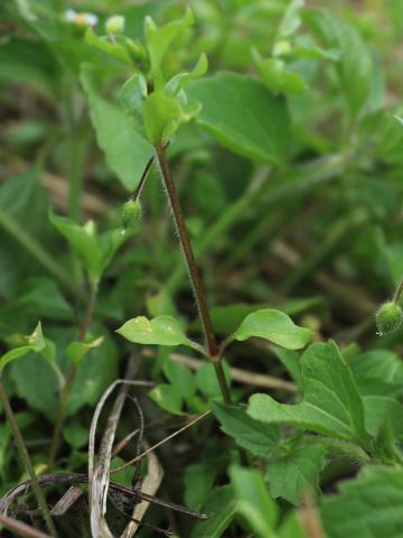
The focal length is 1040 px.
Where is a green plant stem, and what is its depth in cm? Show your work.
Location: (194, 274)
Edge pixels: (160, 146), (227, 401)
Apparent size = √((227 - 160)² + (401 - 146)²) = 264 px
True size ≈ 4.7 cm
Depth = focal length · true size / apparent size = 1040 · 4.7 / 264 = 18.5 cm
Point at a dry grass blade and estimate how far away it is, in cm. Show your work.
Location: (160, 443)
Edge pixels: (111, 473), (211, 411)
Apparent size = √((211 - 111)² + (473 - 411)²) = 118 px
True size ≈ 2.1 cm
Depth = focal length · true size / apparent size = 1040 · 2.1 / 118 = 18.5 cm
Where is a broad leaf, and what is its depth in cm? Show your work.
Location: (115, 135)
Edge pixels: (82, 66), (138, 182)
Apparent size = √((138 - 82)² + (182 - 66)²) = 129 px
True size ≈ 2.8 cm
Depth = focal length · true size / apparent size = 1040 · 2.8 / 129 = 22.6 cm
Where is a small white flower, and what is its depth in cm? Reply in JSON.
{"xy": [81, 18], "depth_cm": 24.6}
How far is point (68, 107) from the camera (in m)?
0.263
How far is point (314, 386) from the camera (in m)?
0.181
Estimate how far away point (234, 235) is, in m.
0.285
